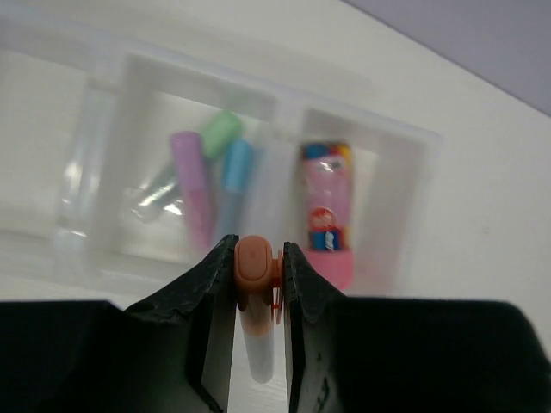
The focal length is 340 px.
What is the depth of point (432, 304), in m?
0.035
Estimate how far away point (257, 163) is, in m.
0.290
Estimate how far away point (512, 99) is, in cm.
35.9
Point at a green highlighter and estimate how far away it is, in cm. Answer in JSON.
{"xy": [225, 126], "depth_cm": 29.2}
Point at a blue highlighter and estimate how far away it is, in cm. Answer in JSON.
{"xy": [238, 163], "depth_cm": 28.5}
